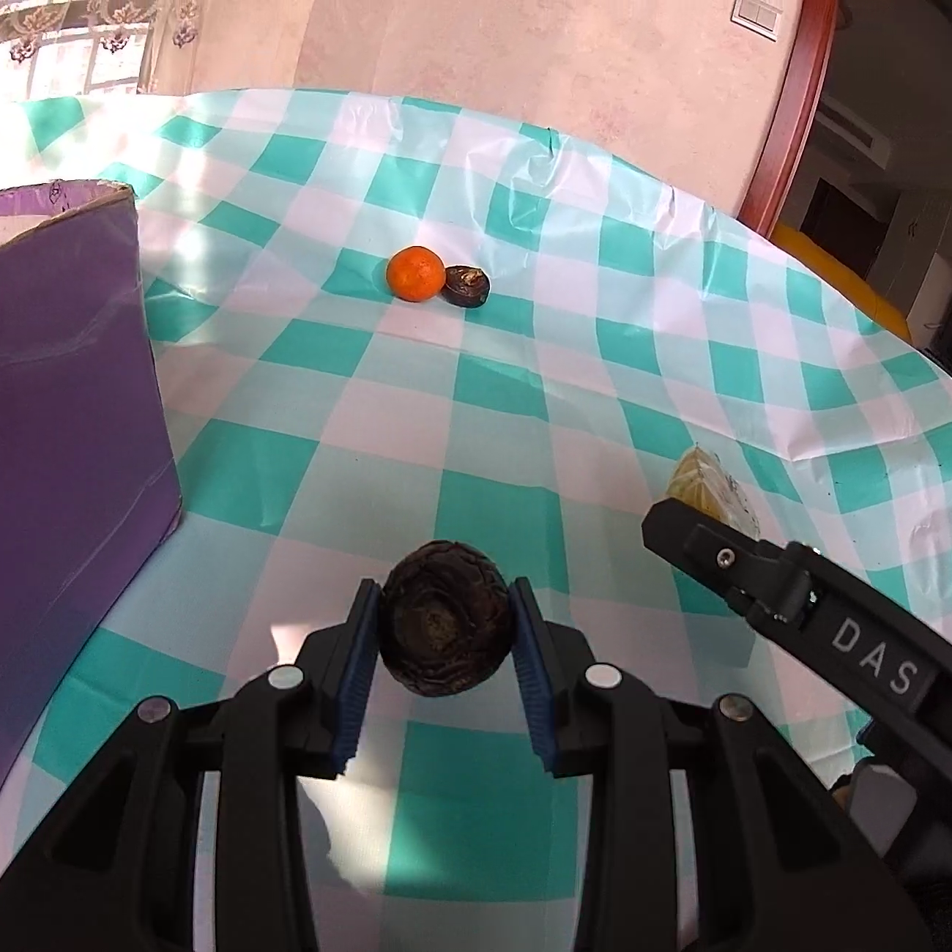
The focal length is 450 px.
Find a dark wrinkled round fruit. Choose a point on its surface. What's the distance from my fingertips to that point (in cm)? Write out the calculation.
Where the fingertips would meet: at (447, 599), depth ≈ 13.1 cm
Dark wrinkled round fruit: at (446, 627), depth ≈ 10.3 cm
Ahead = object depth - fingertip depth = 10.3 - 13.1 = -2.8 cm
Right of the fingertips ≈ 0.0 cm
Down from the fingertips ≈ 0.0 cm
Straight-line distance = √(ahead² + right² + down²) = √((-2.8)² + 0.0² + 0.0²) = 2.8 cm
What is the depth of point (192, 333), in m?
0.24
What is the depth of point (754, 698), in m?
0.15
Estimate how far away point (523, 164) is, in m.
0.33
